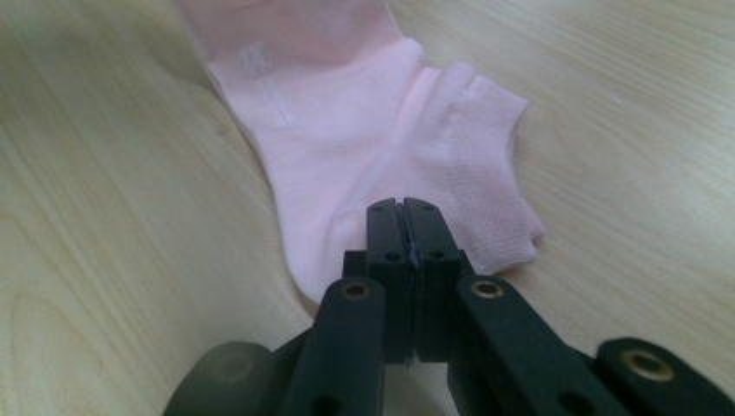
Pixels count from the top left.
For this image, is the camera closer to the spot at x=58, y=325 or not, when compared with the spot at x=312, y=94?
[A] Yes
[B] No
Answer: A
So how far is the spot at x=189, y=61 from the spot at x=58, y=325?
[A] 6 cm
[B] 12 cm
Answer: B
which one is more distant the spot at x=177, y=77 or the spot at x=702, y=132
[A] the spot at x=702, y=132
[B] the spot at x=177, y=77
Answer: B
Find the depth of the spot at x=266, y=162.
[A] 22 cm
[B] 38 cm
[C] 13 cm
[D] 65 cm
Answer: C
Compute the depth of the spot at x=189, y=61 in camera coordinates.
[A] 17 cm
[B] 36 cm
[C] 8 cm
[D] 75 cm
Answer: A
please estimate depth for the spot at x=40, y=123
[A] 15 cm
[B] 23 cm
Answer: A
In three-dimensional space, how far apart are the spot at x=266, y=162 and the spot at x=177, y=77?
[A] 30 cm
[B] 15 cm
[C] 8 cm
Answer: C
